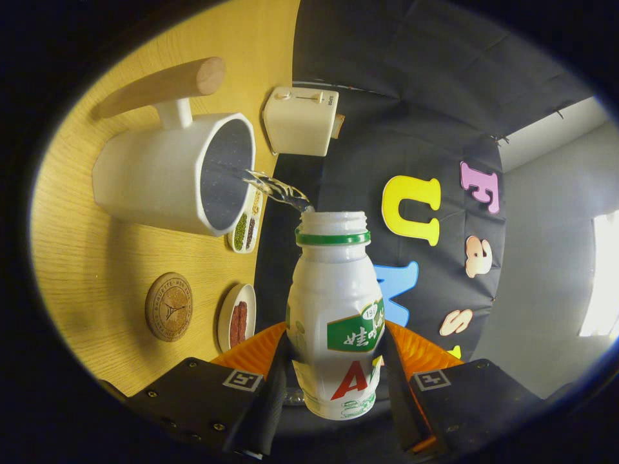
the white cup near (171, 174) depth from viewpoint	66 millimeters
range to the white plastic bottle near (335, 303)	93 millimeters
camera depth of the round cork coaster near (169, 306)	180 millimeters
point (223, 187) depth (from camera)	120 millimeters
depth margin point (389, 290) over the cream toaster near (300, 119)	335 millimeters
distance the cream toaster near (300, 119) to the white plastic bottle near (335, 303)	447 millimeters
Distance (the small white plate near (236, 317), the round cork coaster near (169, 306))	183 millimeters
